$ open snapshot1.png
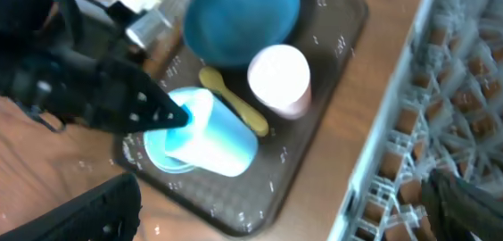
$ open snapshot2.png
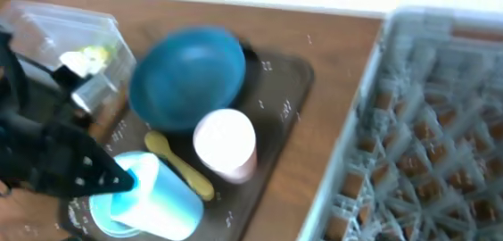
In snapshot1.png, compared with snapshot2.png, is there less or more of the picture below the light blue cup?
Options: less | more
more
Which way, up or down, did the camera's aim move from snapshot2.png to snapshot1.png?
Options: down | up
down
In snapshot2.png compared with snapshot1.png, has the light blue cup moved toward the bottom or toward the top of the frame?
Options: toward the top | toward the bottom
toward the bottom
